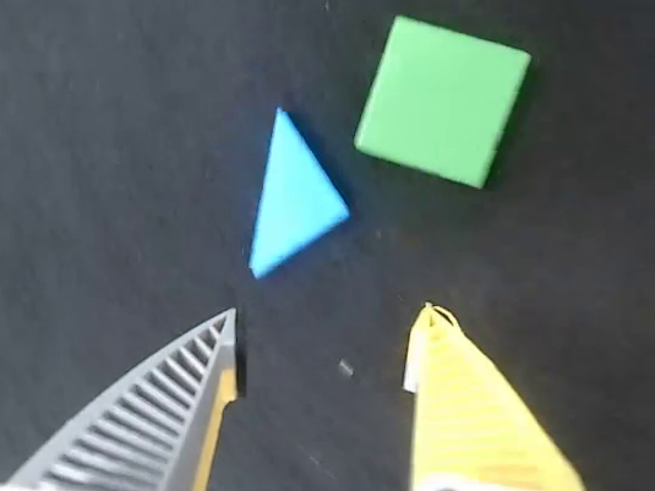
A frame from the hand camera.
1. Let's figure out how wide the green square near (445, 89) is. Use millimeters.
34 mm.
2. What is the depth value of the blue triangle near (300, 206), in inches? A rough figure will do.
6 in.
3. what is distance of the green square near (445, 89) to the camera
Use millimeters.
140 mm.
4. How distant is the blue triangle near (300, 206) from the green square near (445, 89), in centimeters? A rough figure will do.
5 cm.
